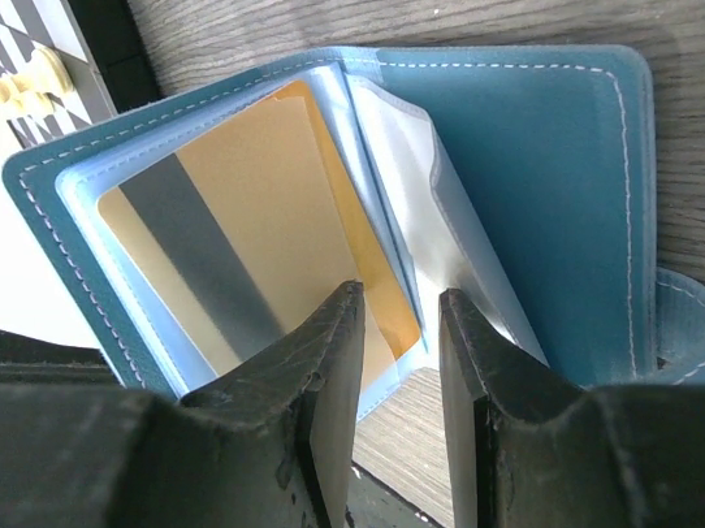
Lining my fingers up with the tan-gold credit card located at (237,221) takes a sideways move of 37 mm left.
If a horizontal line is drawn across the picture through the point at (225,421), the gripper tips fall above it.
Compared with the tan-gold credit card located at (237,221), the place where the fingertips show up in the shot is lower.
